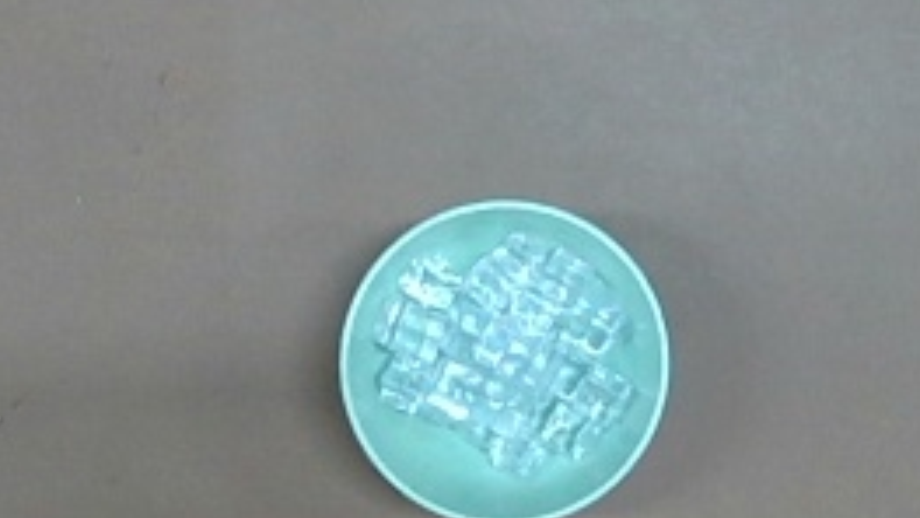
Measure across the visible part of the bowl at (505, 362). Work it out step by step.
Physical span ≈ 13.7 cm
Edge pixels: (341, 364), (669, 364)
Span in pixels = 669 - 341 = 328 px
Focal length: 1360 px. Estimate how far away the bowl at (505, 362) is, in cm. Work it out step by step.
Distance = focal length · physical span / span in pixels = 1360 · 13.7 / 328 = 56.8 cm
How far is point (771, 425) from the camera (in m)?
0.611
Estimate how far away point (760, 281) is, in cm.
60.3
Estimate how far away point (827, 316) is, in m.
0.604
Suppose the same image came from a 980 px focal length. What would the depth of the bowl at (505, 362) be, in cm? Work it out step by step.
Distance = focal length · physical span / span in pixels = 980 · 13.7 / 328 = 40.9 cm
